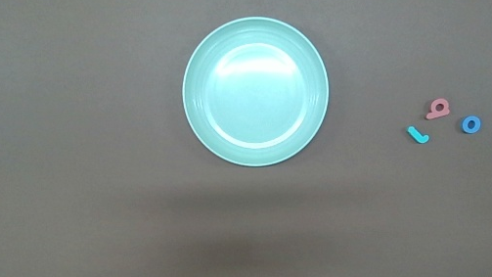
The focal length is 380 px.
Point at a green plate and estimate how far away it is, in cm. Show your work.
Pixel: (254, 89)
Edges: (255, 18), (255, 165)
Span in the image = 165 - 18 = 147 px
Actual span ≈ 19.7 cm
Depth = focal length × actual span / span in the image = 380 × 19.7 / 147 = 50.9 cm
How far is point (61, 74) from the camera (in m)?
0.54
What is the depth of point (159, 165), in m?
0.56
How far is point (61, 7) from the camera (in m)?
0.52
